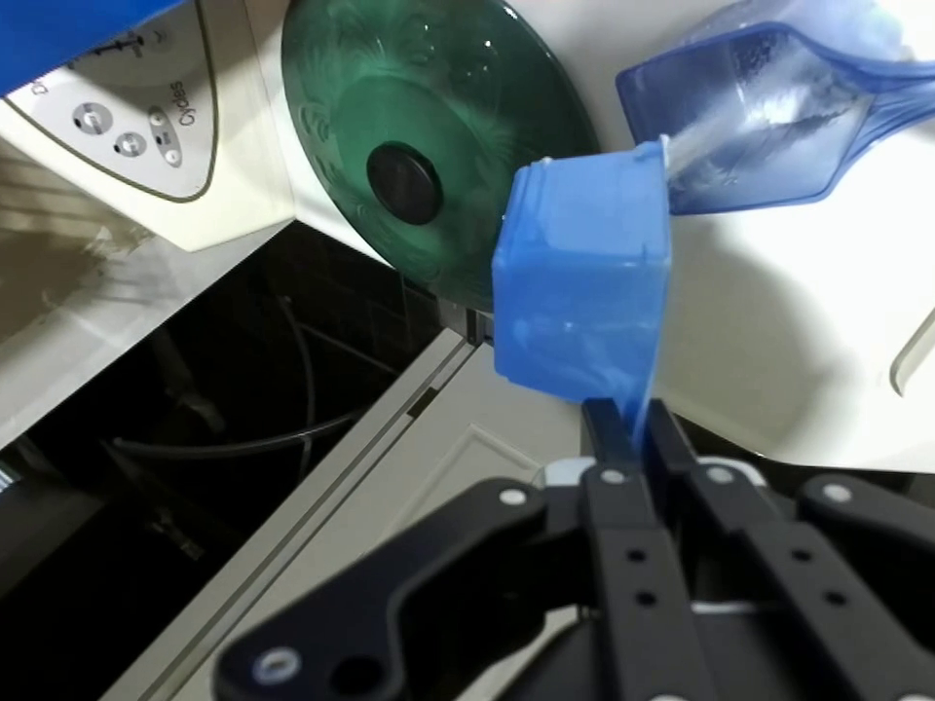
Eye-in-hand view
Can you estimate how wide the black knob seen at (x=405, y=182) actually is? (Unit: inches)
around 2.1 in

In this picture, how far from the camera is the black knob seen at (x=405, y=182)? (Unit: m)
around 0.426 m

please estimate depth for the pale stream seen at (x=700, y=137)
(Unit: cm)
around 26.6 cm

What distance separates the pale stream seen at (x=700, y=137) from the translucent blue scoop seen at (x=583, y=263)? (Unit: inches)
around 5.4 in

